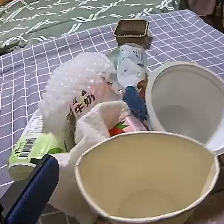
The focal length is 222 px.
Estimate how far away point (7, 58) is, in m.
0.421
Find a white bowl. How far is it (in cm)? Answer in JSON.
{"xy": [192, 107], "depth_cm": 22.6}
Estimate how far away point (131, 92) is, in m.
0.218
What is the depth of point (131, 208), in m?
0.177
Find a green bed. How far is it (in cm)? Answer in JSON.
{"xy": [61, 11], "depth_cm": 146.8}
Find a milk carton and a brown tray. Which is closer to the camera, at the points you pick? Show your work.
Milk carton: at (76, 107), depth ≈ 20.3 cm
Brown tray: at (131, 29), depth ≈ 45.4 cm
Comparison: 20.3 < 45.4
Closer to the camera: milk carton
